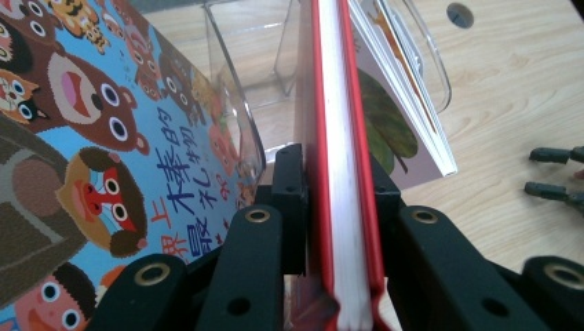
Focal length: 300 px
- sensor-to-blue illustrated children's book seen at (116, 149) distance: 133 mm
